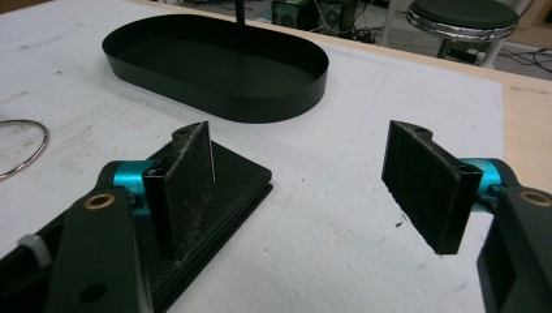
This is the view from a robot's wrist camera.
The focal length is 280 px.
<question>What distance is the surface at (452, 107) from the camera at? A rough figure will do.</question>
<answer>30 cm.</answer>
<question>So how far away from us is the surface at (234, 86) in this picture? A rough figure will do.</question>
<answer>33 cm.</answer>
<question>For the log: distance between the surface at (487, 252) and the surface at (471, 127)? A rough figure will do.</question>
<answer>25 cm.</answer>
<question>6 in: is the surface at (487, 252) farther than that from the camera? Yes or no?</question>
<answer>No.</answer>
